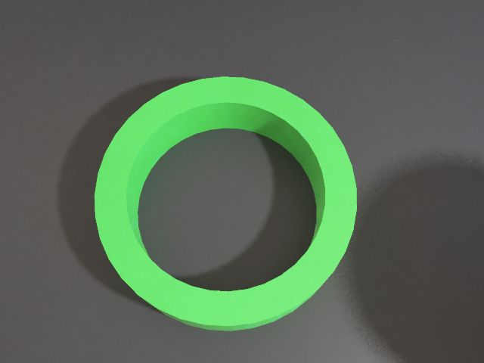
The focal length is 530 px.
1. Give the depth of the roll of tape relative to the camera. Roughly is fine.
about 222 millimetres
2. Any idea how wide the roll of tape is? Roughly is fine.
about 99 millimetres
